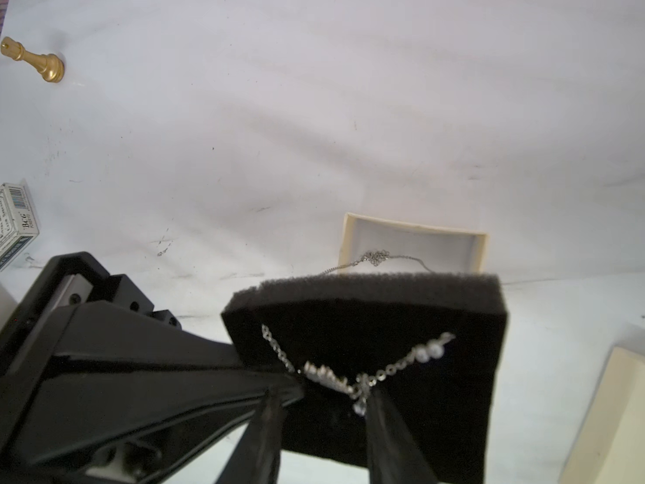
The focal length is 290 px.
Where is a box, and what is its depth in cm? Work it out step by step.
Location: (13, 231)
Edges: (6, 265), (20, 185)
Apparent span = √((20 − 6)² + (265 − 185)²) = 81 px
Actual span ≈ 9.4 cm
Distance = focal length × actual span ÷ apparent span = 290 × 9.4 ÷ 81 = 33.7 cm
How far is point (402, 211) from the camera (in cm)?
21.5
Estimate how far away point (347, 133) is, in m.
0.230
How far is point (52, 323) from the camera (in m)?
0.096
